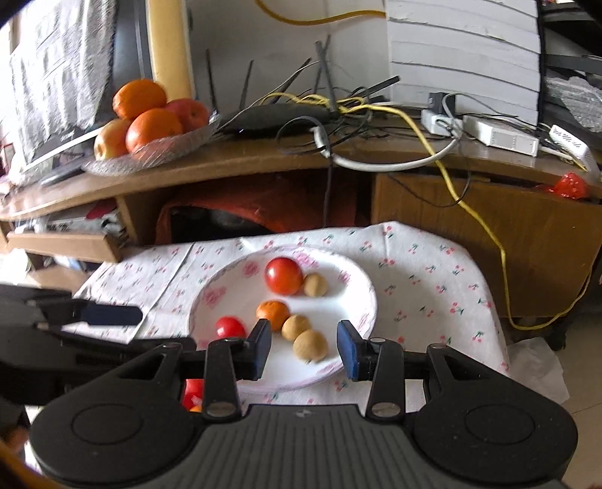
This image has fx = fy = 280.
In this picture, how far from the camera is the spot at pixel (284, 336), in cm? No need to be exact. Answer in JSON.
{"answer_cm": 26}
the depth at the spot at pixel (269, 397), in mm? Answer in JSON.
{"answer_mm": 222}
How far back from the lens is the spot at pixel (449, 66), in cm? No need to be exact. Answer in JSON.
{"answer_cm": 45}
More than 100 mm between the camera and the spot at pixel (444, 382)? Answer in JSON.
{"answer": false}
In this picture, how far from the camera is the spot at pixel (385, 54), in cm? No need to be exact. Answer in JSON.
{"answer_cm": 52}
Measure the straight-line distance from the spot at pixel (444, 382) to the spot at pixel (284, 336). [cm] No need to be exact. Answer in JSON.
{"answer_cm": 21}
